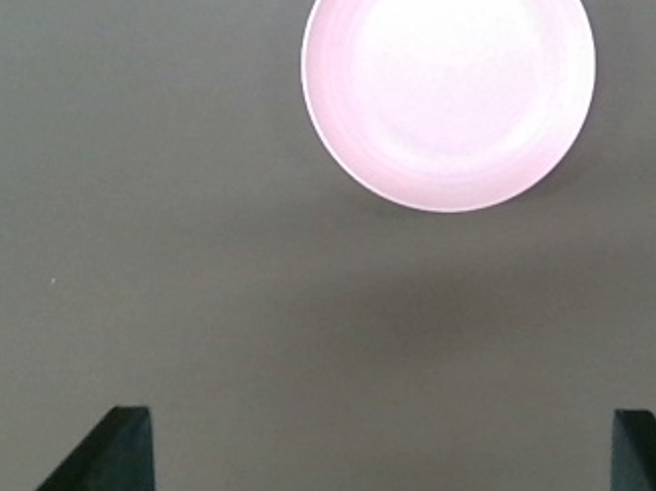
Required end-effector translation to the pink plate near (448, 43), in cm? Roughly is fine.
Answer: The pink plate is 2 centimeters right, 9 centimeters up and 39 centimeters forward.
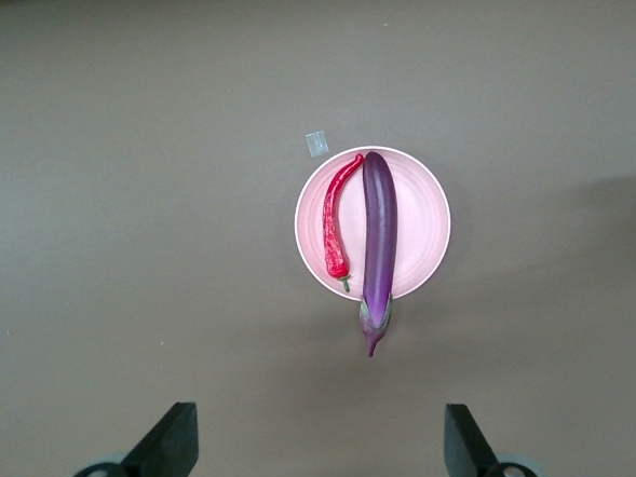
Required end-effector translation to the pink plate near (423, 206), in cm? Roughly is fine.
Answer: The pink plate is 11 centimeters right, 9 centimeters up and 39 centimeters forward.
